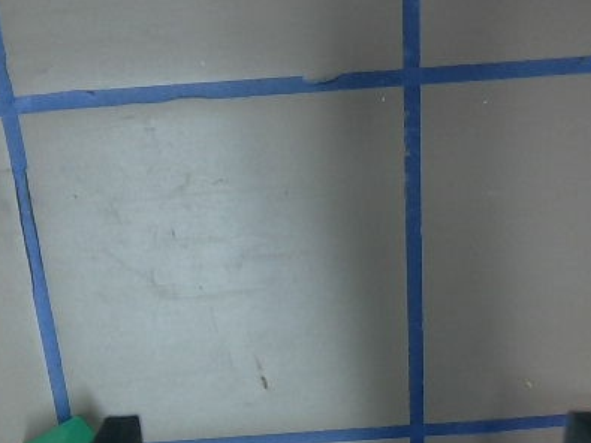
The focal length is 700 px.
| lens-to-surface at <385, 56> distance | 0.413 m |
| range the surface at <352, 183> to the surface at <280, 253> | 0.063 m |
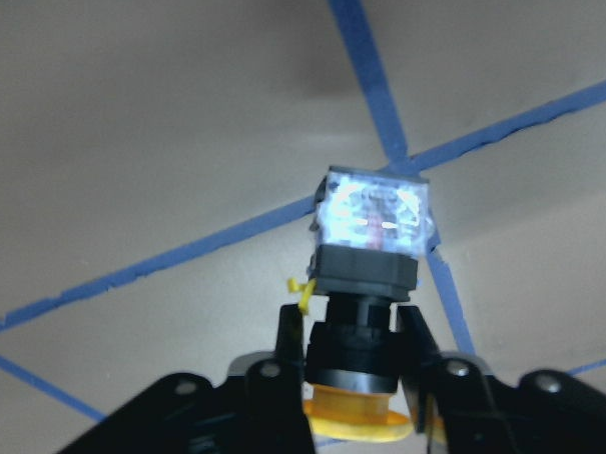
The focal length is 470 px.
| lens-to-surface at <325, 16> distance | 0.155 m |
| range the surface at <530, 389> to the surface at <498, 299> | 0.179 m |
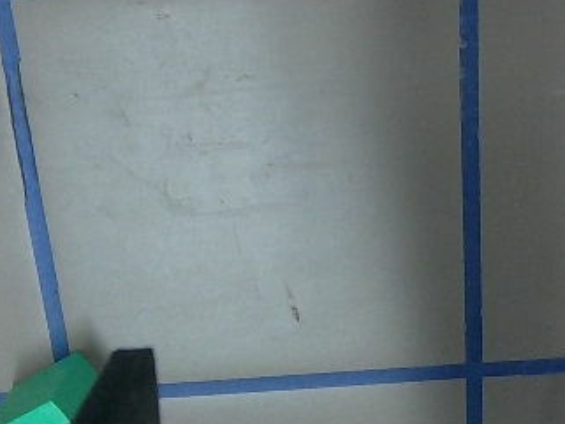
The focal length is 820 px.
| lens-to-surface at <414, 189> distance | 0.448 m |
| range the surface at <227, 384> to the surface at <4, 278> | 0.141 m |
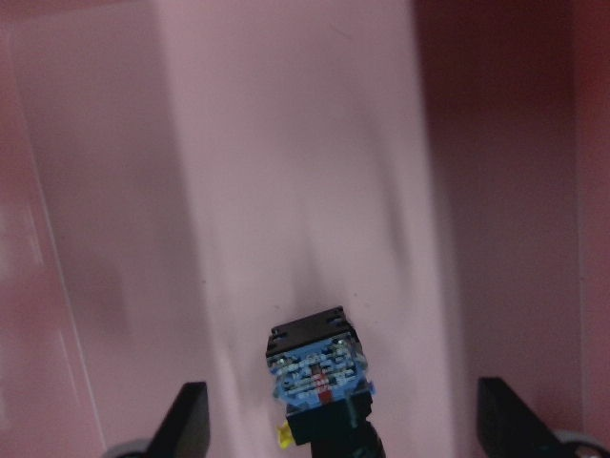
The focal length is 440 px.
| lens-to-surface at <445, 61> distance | 0.174 m |
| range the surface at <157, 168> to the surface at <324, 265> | 0.079 m |
